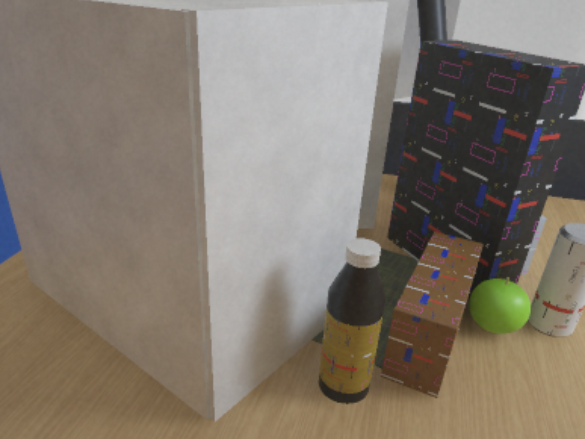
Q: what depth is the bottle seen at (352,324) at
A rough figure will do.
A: Estimated at 43cm.
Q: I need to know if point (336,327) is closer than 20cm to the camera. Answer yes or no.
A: No
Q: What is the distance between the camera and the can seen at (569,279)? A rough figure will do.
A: Depth: 55cm.
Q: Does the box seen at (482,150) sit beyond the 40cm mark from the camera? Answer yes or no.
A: Yes
